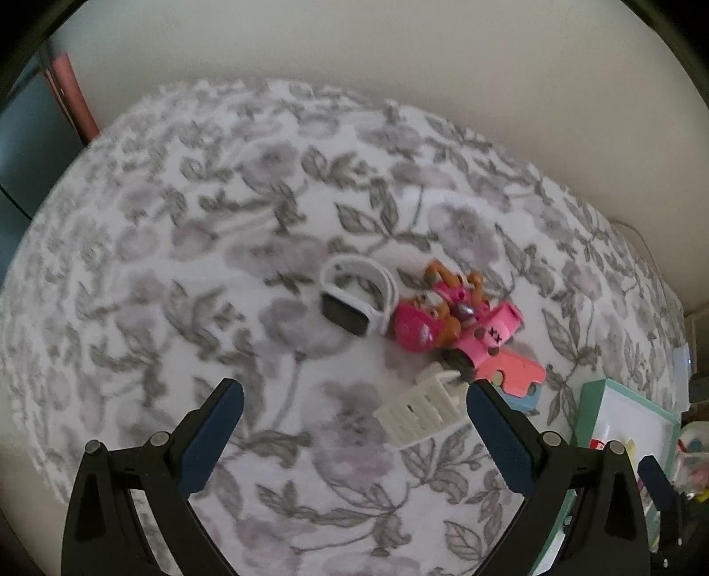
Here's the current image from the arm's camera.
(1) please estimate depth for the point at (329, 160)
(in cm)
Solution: 25.0 centimetres
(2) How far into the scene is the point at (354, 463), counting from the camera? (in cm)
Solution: 16.2 centimetres
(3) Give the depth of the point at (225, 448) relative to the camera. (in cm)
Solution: 15.8 centimetres
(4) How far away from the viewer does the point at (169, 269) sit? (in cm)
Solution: 20.0 centimetres
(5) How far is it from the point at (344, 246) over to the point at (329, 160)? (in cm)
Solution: 11.6 centimetres
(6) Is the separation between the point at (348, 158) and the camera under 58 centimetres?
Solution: yes
